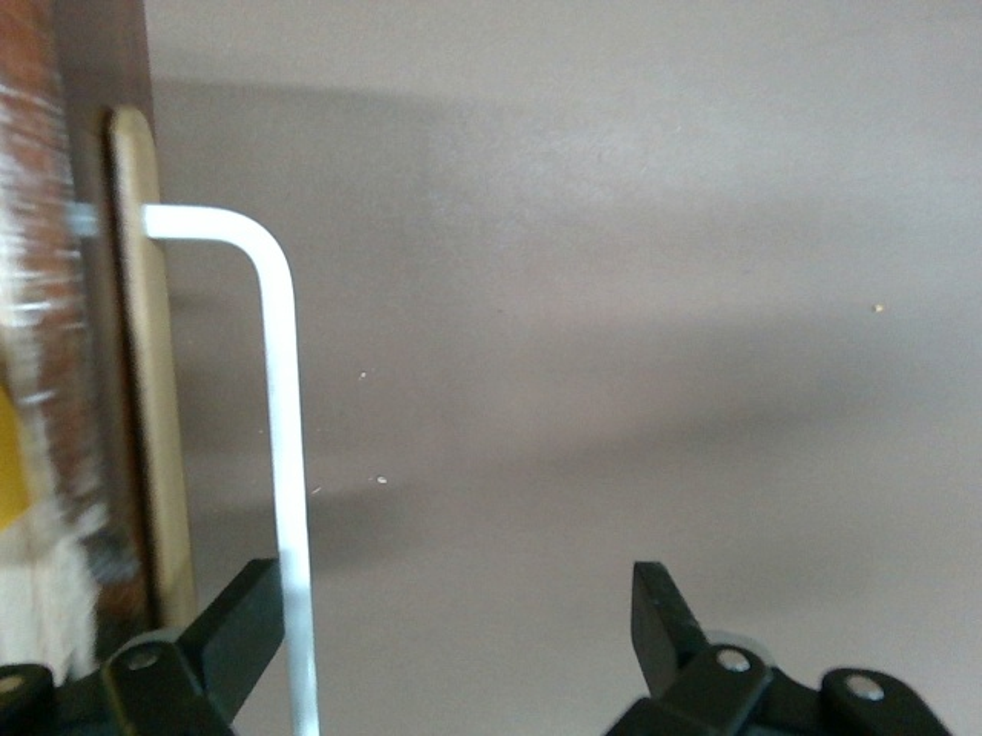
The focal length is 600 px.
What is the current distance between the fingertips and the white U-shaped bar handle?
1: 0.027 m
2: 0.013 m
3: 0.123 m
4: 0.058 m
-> 3
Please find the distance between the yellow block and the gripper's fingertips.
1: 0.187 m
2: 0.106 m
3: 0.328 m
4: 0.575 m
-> 2
